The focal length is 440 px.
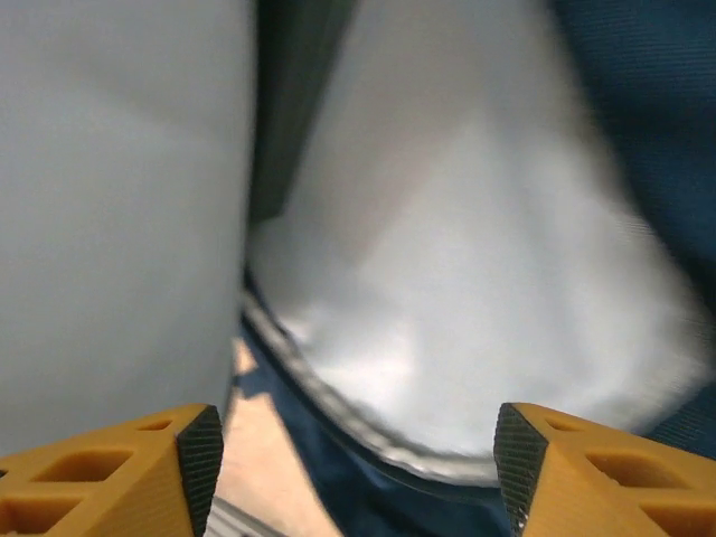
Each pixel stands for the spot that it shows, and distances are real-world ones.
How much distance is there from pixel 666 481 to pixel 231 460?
522mm

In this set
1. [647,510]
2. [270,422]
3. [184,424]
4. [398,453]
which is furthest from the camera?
[270,422]

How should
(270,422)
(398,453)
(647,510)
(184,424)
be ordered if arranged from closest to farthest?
(647,510)
(184,424)
(398,453)
(270,422)

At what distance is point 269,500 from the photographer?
45.3cm

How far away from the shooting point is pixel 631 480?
71 millimetres

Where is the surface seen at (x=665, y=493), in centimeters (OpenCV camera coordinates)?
(4.1, 3.1, 5.9)

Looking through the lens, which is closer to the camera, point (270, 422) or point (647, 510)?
point (647, 510)

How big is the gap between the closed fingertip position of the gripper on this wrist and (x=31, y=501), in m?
0.057

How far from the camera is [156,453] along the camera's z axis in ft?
0.227

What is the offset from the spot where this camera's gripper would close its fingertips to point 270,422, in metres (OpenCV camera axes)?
(-0.087, 0.112, 0.322)

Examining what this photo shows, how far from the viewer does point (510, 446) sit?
87 mm

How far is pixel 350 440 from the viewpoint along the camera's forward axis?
0.262m

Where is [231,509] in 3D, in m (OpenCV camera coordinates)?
(-0.157, 0.294, 0.526)

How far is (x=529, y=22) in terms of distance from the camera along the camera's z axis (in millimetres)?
161

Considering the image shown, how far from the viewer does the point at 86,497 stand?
58 millimetres

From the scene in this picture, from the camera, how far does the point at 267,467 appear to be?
1.442ft

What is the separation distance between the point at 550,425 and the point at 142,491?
0.069m

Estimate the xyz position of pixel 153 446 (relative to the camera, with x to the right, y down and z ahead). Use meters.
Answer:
(-0.034, 0.029, 0.071)

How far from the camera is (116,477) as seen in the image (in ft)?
0.205

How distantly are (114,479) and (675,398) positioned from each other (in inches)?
6.52

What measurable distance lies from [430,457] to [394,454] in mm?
21

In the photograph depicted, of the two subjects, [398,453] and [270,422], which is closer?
[398,453]

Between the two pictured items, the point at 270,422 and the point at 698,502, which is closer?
the point at 698,502

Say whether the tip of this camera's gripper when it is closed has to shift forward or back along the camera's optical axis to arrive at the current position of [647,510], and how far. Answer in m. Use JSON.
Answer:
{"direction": "back", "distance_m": 0.036}

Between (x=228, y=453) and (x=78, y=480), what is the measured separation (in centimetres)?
48.4

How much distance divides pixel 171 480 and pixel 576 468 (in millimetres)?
64

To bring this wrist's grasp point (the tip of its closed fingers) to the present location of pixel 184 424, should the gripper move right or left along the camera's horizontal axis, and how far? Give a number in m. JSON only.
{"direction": "left", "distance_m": 0.033}
